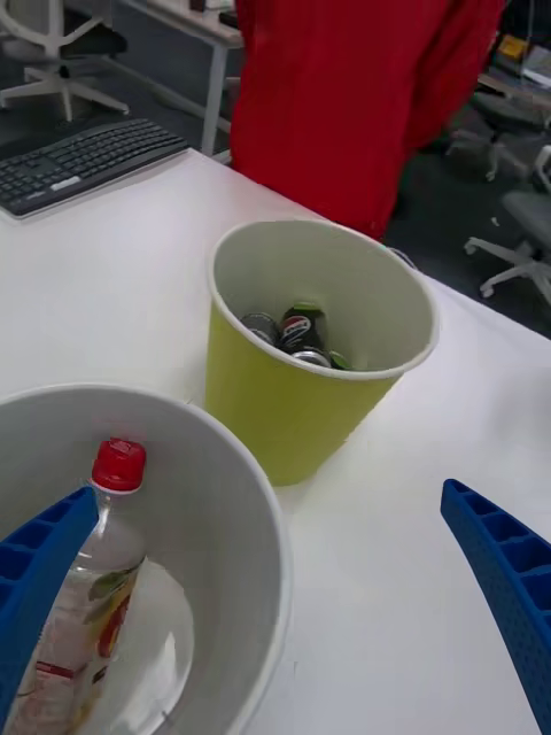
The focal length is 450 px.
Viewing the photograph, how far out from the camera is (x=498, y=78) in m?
2.699

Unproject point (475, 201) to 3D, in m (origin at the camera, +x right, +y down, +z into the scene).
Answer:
(1.390, -1.160, 3.087)

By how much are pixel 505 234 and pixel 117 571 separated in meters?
3.178

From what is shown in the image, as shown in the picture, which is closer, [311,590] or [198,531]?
[198,531]

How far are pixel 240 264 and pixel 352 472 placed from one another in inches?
10.96

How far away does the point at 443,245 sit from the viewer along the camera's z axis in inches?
102.72

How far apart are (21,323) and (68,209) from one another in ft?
0.876

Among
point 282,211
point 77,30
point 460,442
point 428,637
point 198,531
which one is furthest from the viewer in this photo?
point 77,30

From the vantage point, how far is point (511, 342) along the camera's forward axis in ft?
2.571

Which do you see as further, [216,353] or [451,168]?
[451,168]

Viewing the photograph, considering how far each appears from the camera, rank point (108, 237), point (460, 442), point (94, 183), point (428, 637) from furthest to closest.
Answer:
point (94, 183) > point (108, 237) > point (460, 442) > point (428, 637)

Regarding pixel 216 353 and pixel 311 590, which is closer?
pixel 216 353

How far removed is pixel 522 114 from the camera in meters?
3.254

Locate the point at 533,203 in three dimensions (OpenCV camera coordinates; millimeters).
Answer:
(1293, -829, 2231)

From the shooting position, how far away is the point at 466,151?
3638 mm

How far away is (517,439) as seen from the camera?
637mm

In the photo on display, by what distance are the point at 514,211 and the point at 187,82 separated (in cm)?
249.6

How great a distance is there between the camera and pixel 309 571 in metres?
0.454

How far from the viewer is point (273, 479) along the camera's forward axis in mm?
491

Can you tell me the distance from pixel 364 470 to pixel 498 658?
0.224 meters

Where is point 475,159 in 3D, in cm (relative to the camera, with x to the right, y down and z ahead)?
(162.7, -170.1, 360.9)

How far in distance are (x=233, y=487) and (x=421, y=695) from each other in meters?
0.300

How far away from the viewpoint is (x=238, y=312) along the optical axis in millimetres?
482
